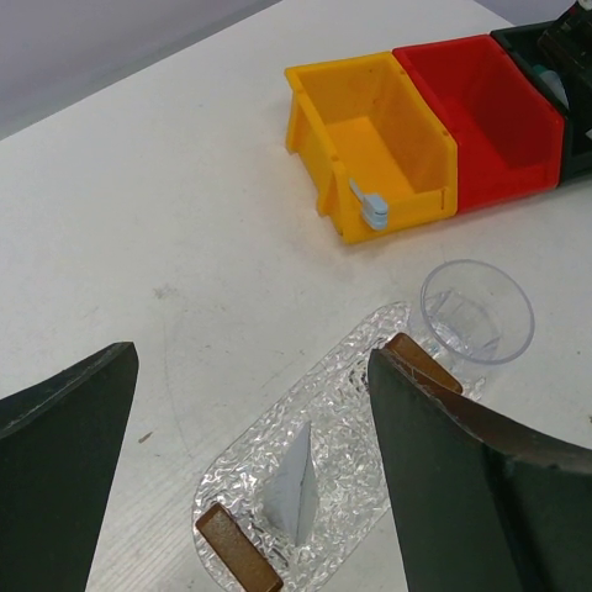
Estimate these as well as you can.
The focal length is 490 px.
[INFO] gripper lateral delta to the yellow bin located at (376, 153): Right: 4.8 inches.
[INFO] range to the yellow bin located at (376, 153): 21.0 inches.
